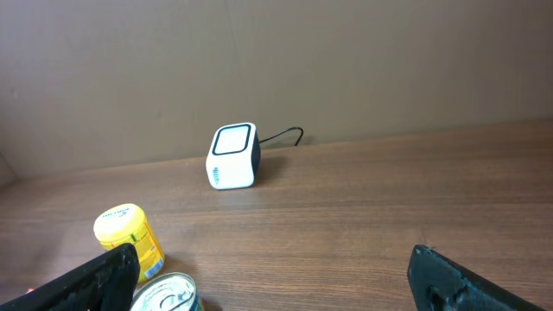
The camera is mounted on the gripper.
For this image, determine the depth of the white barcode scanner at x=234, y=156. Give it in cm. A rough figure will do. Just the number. 51
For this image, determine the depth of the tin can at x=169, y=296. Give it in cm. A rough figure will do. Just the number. 29
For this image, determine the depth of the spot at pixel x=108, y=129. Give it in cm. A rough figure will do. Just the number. 75
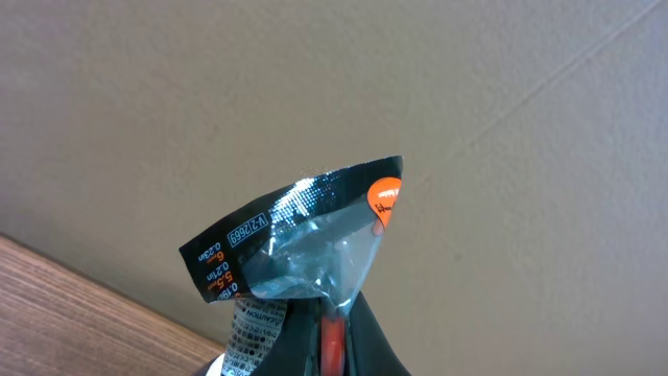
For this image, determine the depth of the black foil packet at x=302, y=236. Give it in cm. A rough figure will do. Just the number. 10
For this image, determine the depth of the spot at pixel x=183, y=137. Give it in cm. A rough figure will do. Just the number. 23
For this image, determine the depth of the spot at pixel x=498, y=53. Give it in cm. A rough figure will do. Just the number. 21
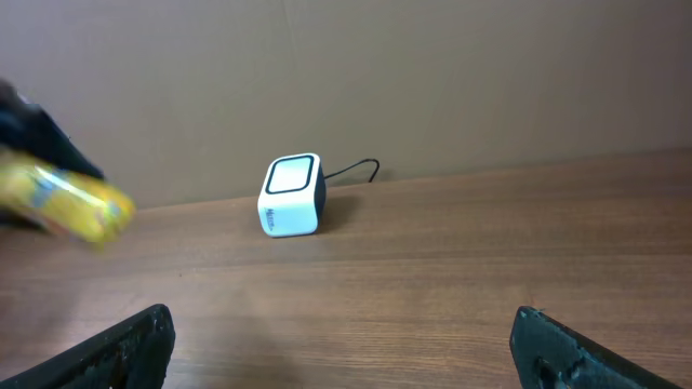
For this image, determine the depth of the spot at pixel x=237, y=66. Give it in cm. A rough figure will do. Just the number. 62
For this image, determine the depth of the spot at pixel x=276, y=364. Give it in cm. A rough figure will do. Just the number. 32
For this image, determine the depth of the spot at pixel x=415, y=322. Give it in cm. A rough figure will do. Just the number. 33
